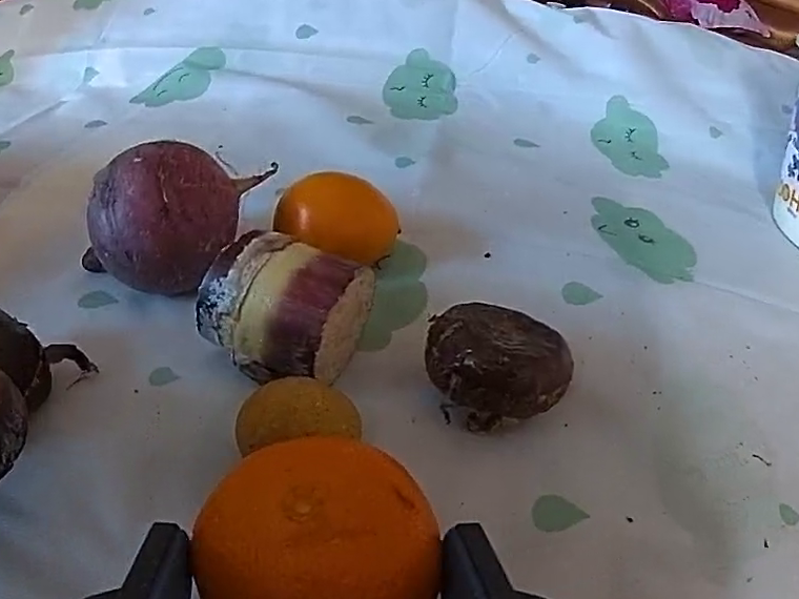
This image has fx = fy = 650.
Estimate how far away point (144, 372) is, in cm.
18.3
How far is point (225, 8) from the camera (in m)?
0.38
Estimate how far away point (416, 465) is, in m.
0.16
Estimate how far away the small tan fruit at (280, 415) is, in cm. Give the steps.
True span ≈ 2.8 cm
Edge pixels: (235, 421), (354, 406)
Apparent span = sqrt((354 - 235)^2 + (421 - 406)^2) = 120 px
Distance = focal length * true span / apparent span = 650 * 2.8 / 120 = 15.2 cm
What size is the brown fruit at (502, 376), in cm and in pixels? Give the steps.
True span ≈ 3.3 cm
Edge pixels: (479, 301), (517, 423)
Apparent span = sqrt((517 - 479)^2 + (423 - 301)^2) = 128 px
